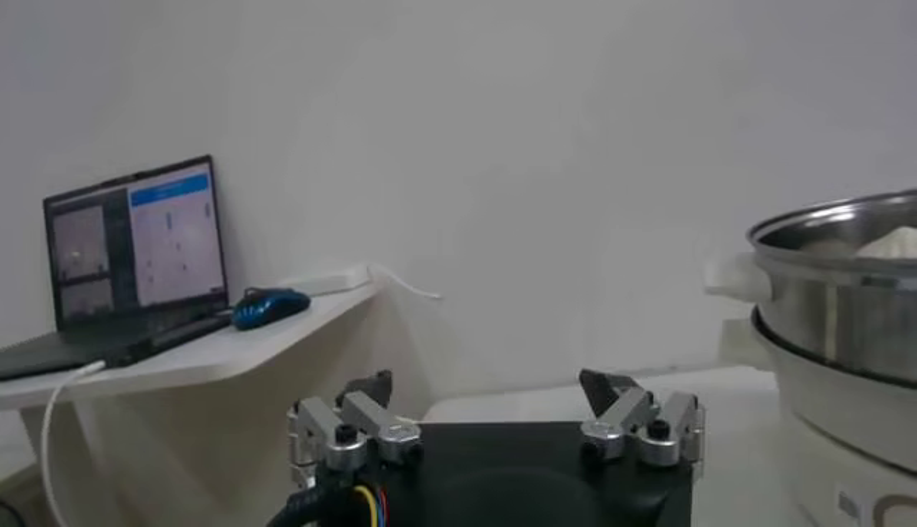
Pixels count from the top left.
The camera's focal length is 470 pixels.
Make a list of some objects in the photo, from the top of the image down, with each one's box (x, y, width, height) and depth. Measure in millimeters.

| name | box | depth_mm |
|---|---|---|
| black laptop | [0, 156, 229, 223] | 766 |
| white electric cooker | [705, 190, 212, 337] | 275 |
| white power strip | [281, 265, 90, 31] | 648 |
| blue computer mouse | [232, 288, 79, 43] | 519 |
| white cable | [40, 361, 66, 166] | 460 |

